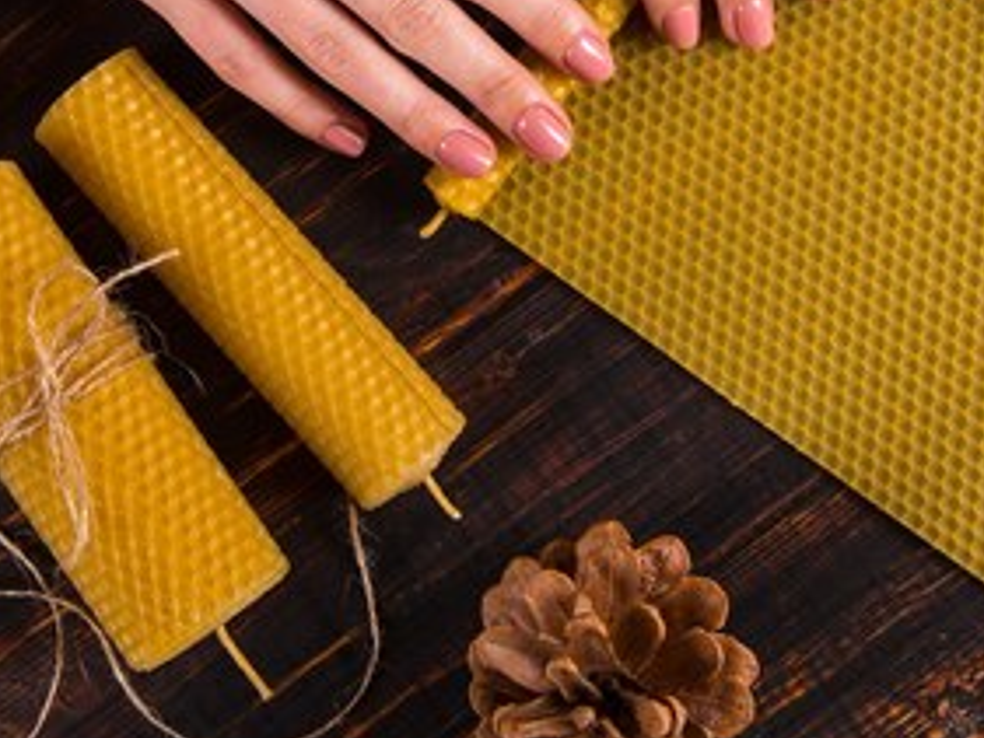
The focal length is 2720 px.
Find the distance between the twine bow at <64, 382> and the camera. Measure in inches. That's 24.6 inches.
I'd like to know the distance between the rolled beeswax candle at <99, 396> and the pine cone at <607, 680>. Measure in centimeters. Around 13.4 centimeters.
